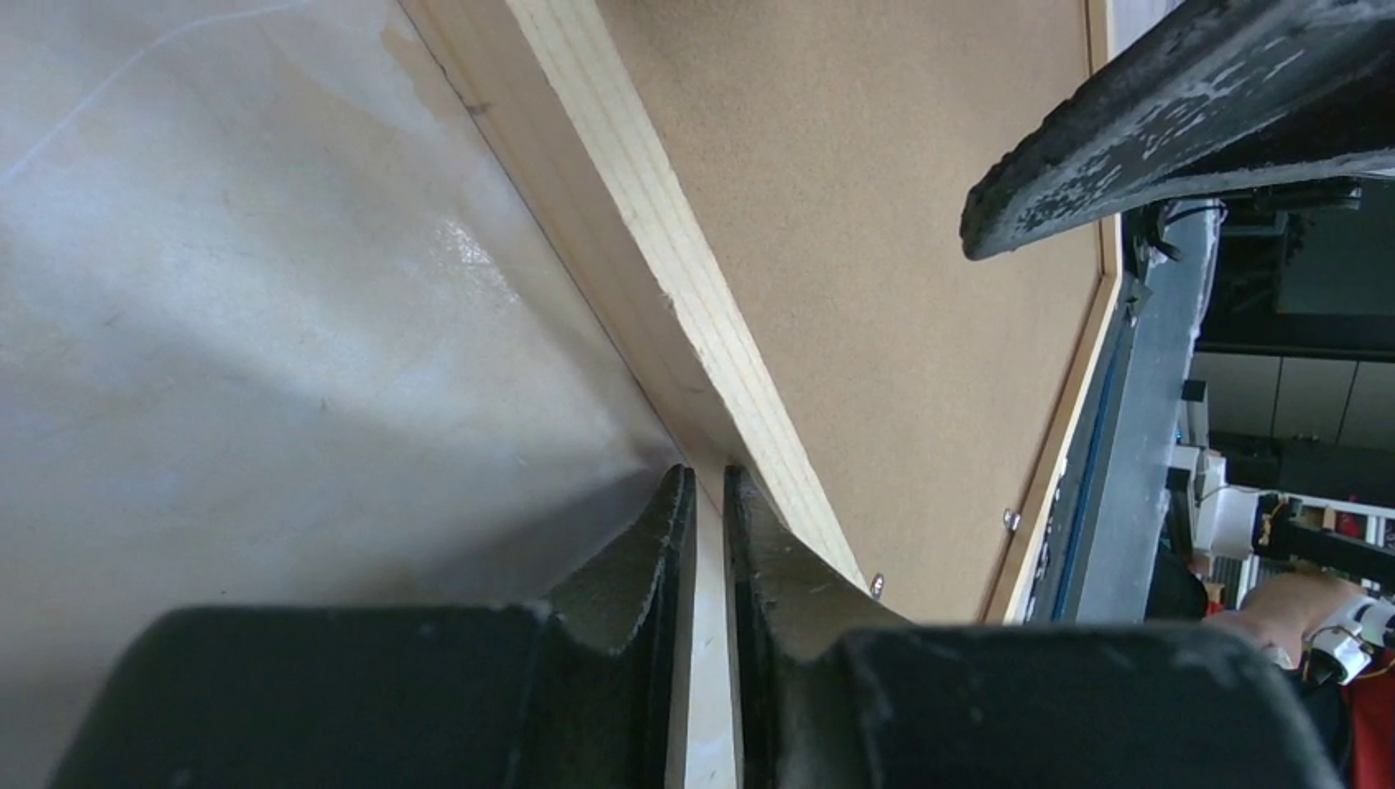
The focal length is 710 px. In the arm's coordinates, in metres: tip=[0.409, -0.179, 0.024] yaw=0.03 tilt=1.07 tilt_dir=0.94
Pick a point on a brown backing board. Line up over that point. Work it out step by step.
Brown backing board: pixel (752, 237)
Spot straight below the gripper: (709, 486)
Gap right in the image ≈ 0.016 m
Gap up in the image ≈ 0.053 m
Image right, in the arm's axes = (cos(yaw), sin(yaw)) = (cos(0.03), sin(0.03)) = (1.000, 0.030)
Image up, in the arm's axes = (-sin(yaw), cos(yaw)) = (-0.030, 1.000)
Move = gap right × image right + gap up × image up = 0.016 × (1.000, 0.030) + 0.053 × (-0.030, 1.000) = (0.014, 0.053) m
New position = tip + move = (0.409, -0.179) + (0.014, 0.053) = (0.423, -0.126) m
Length of the move = √(0.014² + 0.053²) = 0.055 m
Lined up already (within 0.02 m)? 0.055 ≥ 0.02, so no
